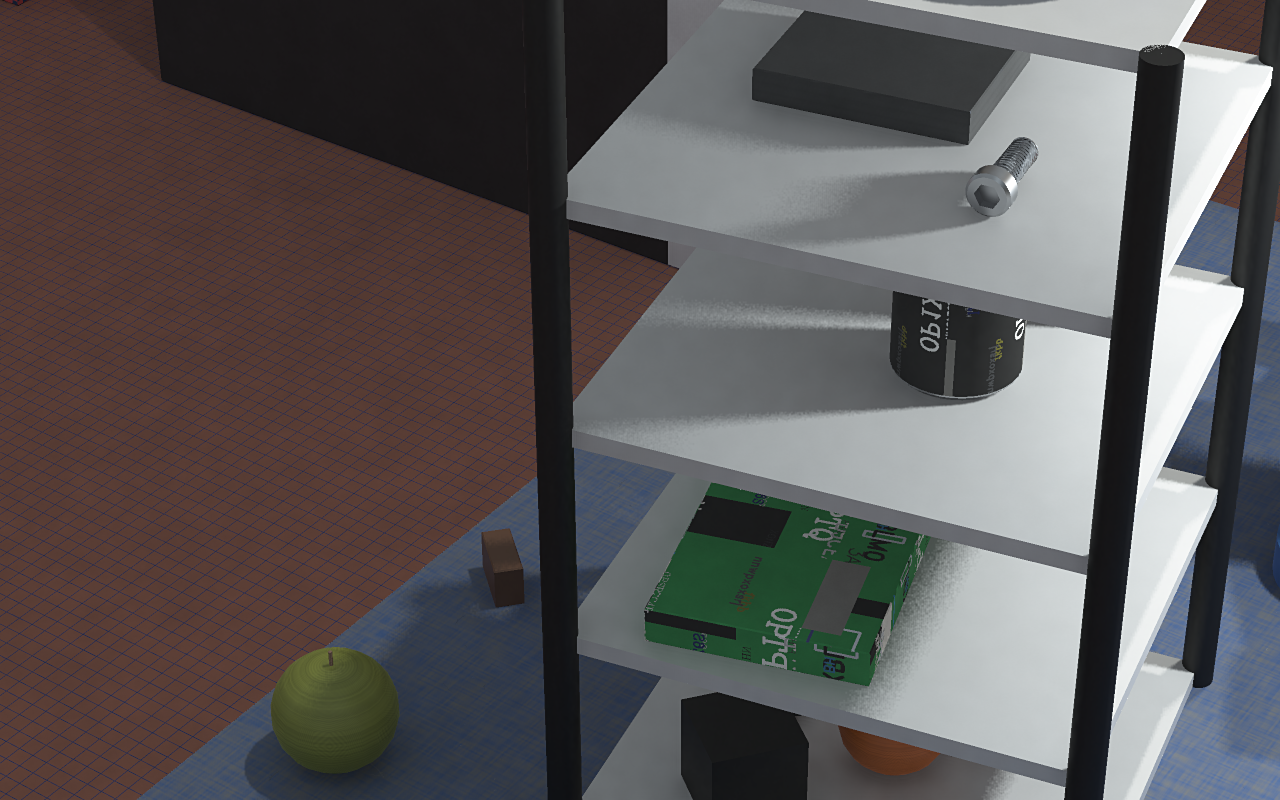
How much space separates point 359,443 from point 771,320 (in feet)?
5.15

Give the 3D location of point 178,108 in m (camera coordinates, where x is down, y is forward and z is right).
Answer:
(-0.379, 3.830, -0.600)

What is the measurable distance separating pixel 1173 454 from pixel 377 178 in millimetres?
1764

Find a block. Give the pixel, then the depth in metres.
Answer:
(502, 567), 1.940 metres

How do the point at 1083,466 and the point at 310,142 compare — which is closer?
the point at 1083,466

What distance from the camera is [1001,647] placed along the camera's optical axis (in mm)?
1671

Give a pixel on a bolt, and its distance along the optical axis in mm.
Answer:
(1001, 179), 1485 mm

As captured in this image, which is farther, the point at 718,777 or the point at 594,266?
the point at 594,266

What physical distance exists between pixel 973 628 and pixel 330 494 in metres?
1.53

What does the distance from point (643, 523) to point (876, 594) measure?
0.551 feet

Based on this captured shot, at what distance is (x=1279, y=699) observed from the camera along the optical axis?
73.71 inches

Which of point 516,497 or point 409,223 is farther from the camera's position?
point 409,223

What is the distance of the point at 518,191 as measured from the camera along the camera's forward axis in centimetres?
358.9

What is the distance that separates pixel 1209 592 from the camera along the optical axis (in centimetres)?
183.8

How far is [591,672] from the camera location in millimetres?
1899

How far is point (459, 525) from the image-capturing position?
3.08m

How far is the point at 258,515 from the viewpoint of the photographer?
3099mm

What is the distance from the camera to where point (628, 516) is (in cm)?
203.7

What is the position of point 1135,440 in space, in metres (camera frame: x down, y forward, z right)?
(0.020, 1.445, 0.243)
